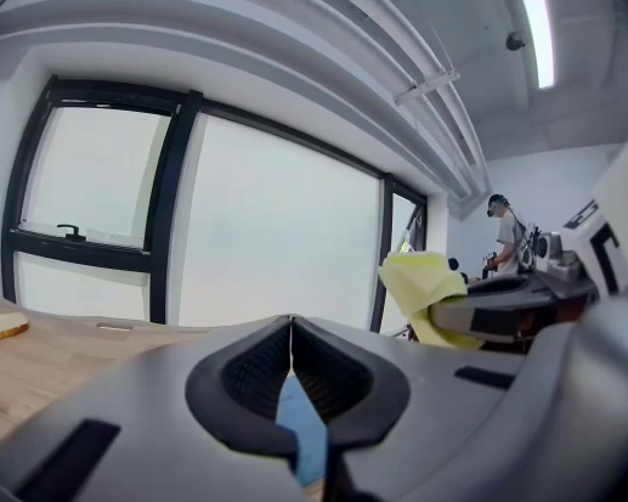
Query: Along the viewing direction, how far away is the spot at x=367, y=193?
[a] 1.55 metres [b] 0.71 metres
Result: [a] 1.55 metres
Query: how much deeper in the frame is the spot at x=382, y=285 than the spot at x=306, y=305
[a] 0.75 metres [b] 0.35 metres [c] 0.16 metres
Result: [b] 0.35 metres
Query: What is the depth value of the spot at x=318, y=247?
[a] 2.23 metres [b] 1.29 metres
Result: [b] 1.29 metres
